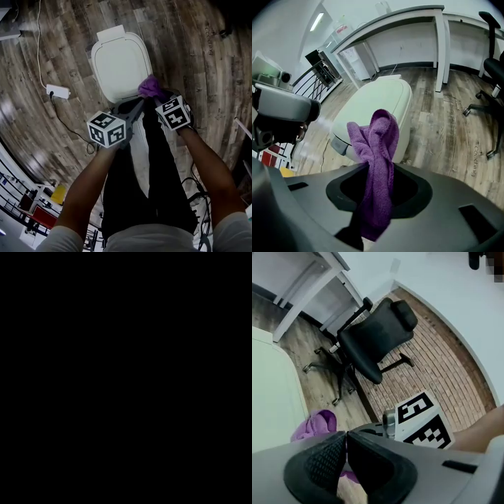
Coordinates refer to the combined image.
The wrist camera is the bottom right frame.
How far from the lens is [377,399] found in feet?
4.490

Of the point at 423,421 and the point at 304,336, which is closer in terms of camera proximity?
the point at 423,421

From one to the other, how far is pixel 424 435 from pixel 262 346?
0.295m

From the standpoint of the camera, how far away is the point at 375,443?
8.0 cm

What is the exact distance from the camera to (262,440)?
67 millimetres

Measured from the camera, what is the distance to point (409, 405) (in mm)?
168

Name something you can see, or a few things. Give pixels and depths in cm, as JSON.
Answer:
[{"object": "black office chair", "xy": [378, 340], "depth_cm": 111.6}, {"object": "cloth", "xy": [315, 426], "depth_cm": 14.5}]

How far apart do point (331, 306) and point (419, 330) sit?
1.262 meters

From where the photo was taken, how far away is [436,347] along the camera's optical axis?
1263 millimetres

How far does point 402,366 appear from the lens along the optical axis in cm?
134.3

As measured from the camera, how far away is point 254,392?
8.3 centimetres

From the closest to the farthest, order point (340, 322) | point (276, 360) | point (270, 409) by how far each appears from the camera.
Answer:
point (270, 409), point (276, 360), point (340, 322)

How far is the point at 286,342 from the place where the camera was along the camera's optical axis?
675 mm

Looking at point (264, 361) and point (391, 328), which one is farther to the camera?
point (391, 328)

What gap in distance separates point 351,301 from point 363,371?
1.270m

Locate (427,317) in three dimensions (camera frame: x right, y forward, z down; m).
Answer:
(0.678, 1.319, -0.764)

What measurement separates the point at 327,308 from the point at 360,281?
60.0cm

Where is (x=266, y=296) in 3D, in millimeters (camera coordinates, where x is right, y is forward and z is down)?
(-1143, 601, -953)
